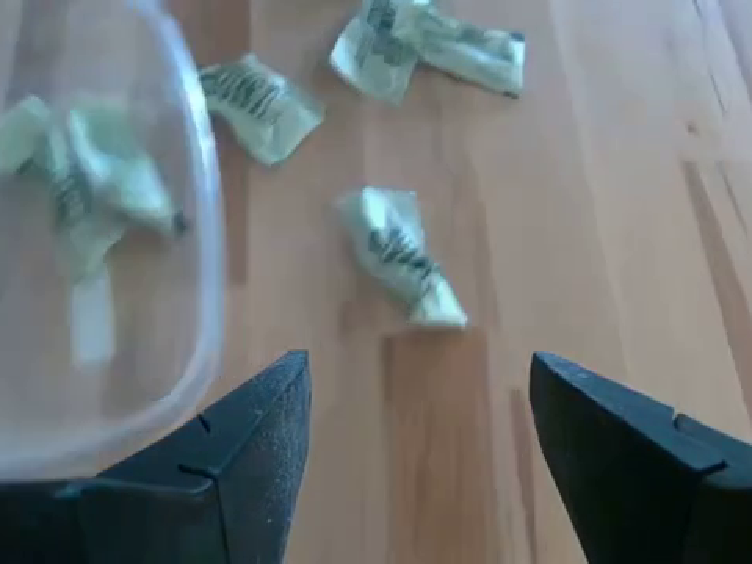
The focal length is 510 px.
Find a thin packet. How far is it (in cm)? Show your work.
Position in the image: (271, 115)
Edges: (218, 64), (300, 142)
Span in pixels = √((300 − 218)² + (142 − 64)²) = 113 px
Actual span ≈ 4.4 cm
Depth = focal length × actual span / span in pixels = 510 × 4.4 / 113 = 19.9 cm
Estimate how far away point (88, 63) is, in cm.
19.2
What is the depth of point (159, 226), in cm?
17.3
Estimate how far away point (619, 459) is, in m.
0.07
